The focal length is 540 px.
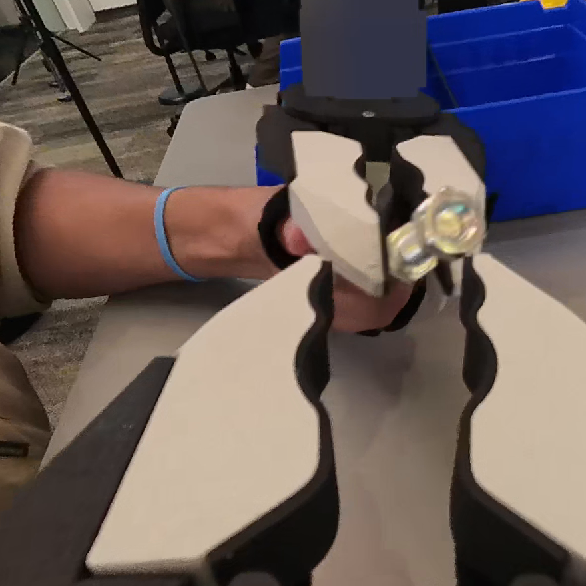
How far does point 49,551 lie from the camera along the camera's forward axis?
0.070 meters

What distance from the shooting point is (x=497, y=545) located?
0.066m

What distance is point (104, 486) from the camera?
7.7 cm

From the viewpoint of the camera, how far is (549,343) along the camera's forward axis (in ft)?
0.291

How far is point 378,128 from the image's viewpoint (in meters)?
0.231

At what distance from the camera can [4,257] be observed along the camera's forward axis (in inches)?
16.93

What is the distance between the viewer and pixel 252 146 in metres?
0.603
